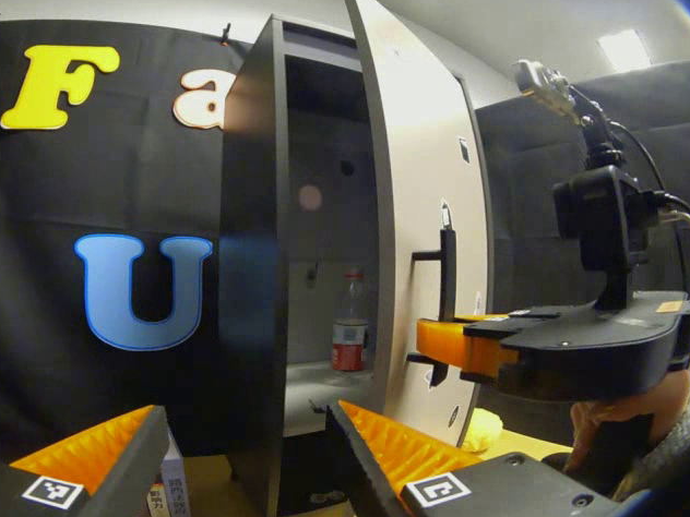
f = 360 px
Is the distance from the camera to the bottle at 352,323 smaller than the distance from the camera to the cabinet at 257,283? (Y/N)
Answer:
N.
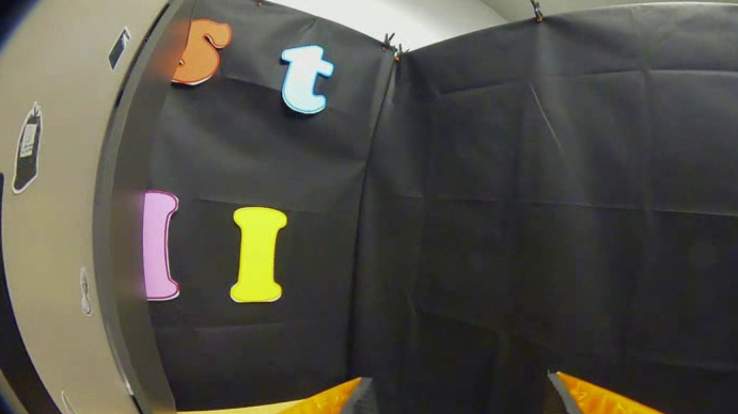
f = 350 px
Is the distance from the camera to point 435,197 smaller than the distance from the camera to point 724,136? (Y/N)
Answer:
N.
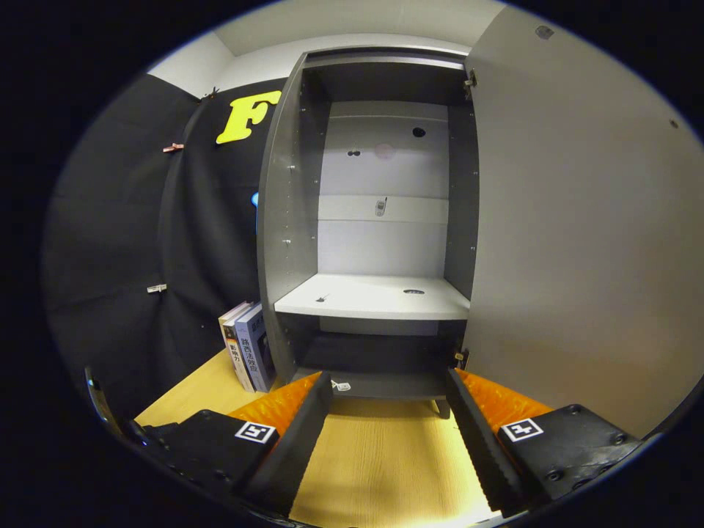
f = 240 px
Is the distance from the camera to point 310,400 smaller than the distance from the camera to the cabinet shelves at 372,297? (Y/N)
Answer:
Y.
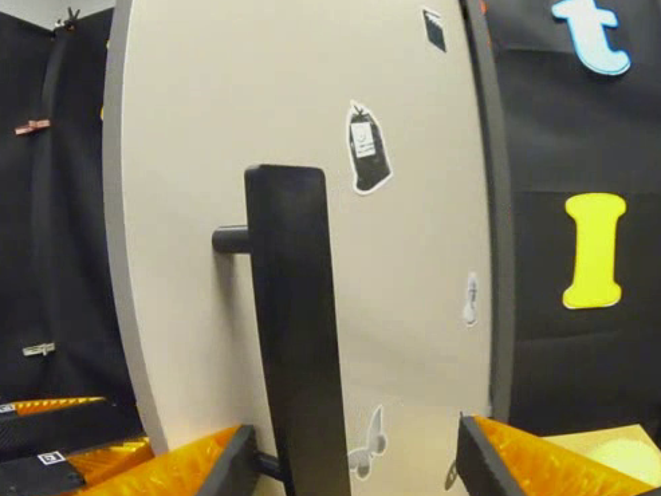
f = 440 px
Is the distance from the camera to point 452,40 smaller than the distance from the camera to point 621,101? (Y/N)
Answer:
Y.
